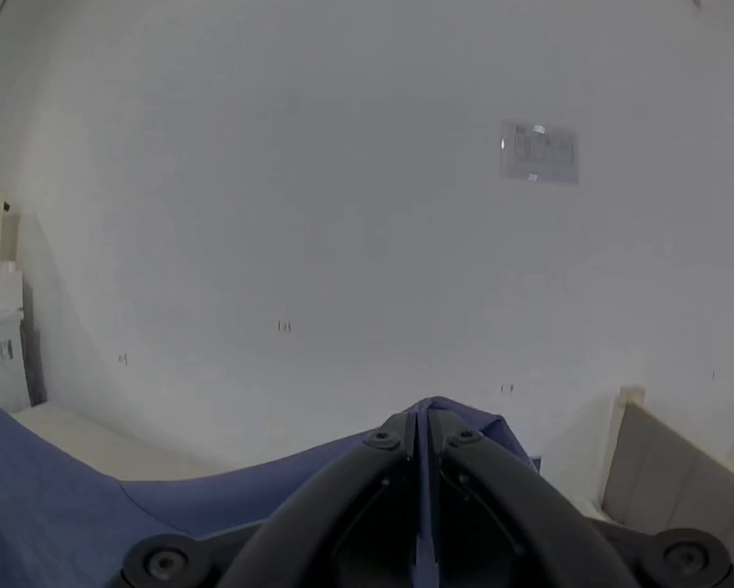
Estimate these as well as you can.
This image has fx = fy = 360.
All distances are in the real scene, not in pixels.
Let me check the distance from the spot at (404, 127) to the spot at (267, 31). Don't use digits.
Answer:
fifty-nine centimetres
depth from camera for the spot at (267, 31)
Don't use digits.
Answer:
ninety-three centimetres
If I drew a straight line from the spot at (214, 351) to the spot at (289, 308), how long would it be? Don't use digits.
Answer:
twenty-nine centimetres
